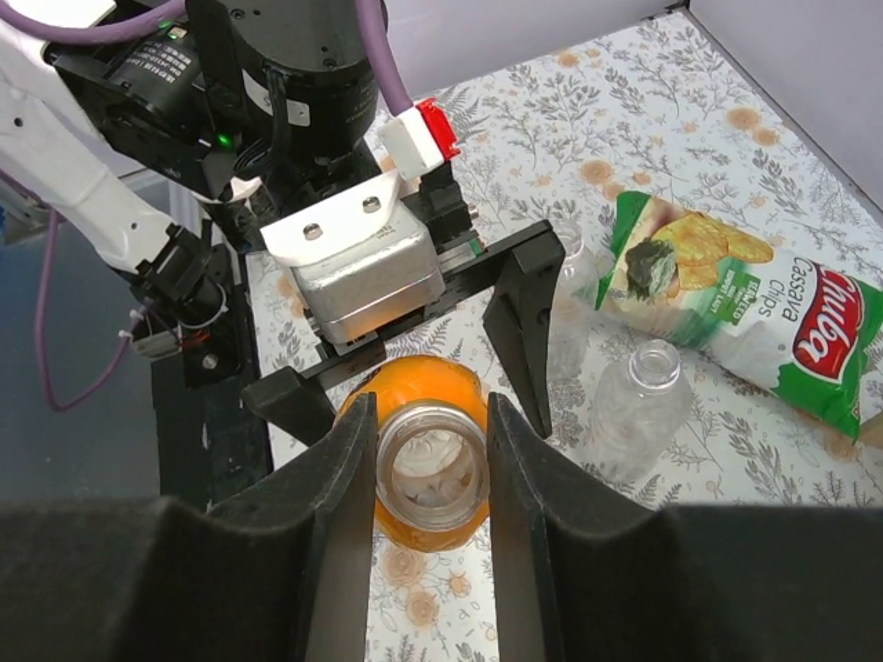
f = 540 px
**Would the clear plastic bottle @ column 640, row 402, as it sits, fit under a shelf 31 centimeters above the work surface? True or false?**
true

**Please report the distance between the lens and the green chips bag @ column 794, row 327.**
It's 45.3 centimeters away.

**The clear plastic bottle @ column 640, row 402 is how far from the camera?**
It's roughly 36.2 centimeters from the lens.

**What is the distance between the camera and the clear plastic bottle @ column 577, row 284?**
Maybe 42.9 centimeters.

